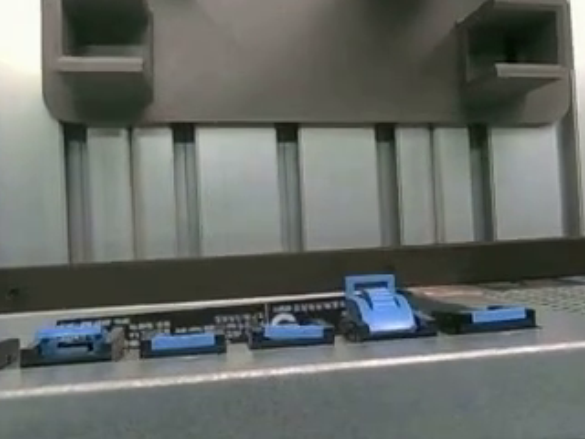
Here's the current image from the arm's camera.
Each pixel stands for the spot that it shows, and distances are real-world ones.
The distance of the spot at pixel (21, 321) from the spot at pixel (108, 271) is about 3.3 centimetres.
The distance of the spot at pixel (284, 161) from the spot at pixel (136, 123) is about 5.8 centimetres.
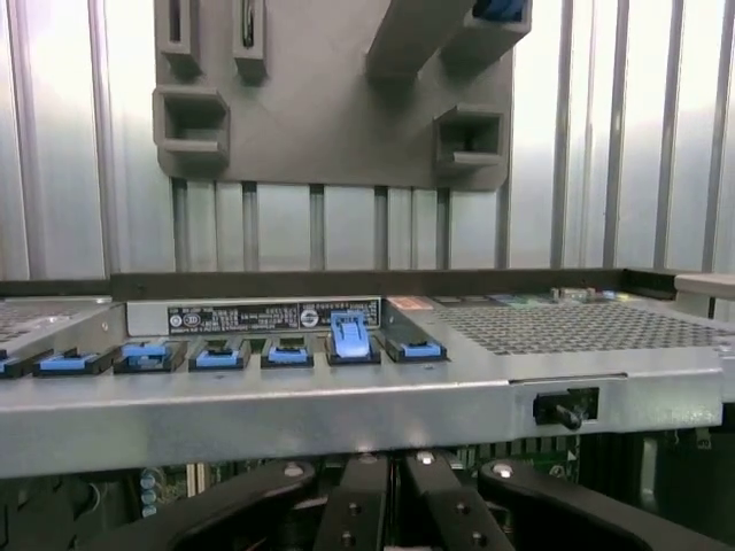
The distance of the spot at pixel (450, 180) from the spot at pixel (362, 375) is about 19.1 centimetres.
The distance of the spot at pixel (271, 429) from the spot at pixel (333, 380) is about 2.0 centimetres.
